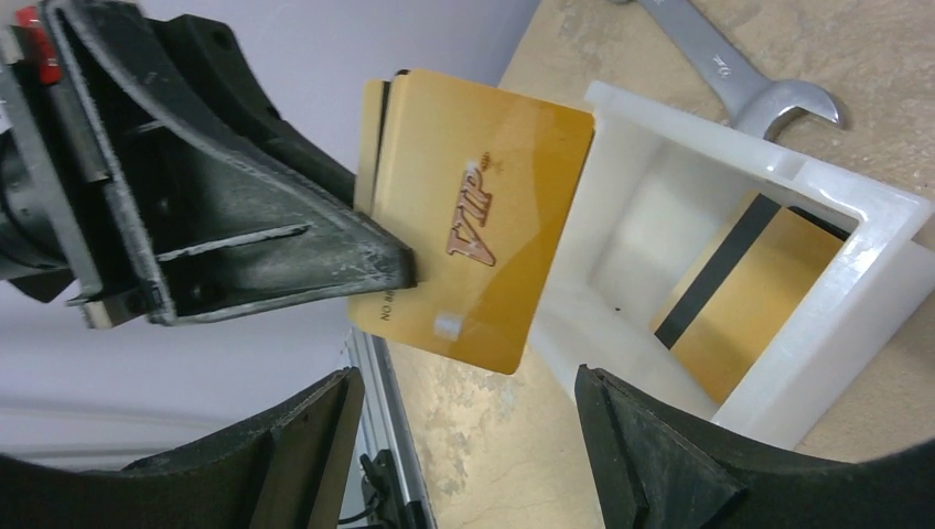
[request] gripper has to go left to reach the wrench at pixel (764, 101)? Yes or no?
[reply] No
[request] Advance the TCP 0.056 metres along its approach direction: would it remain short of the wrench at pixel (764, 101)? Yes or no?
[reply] Yes
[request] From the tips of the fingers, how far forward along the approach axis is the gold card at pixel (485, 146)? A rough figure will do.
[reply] For the fingertips to be even with the gold card at pixel (485, 146), the arm must advance 0.04 metres.
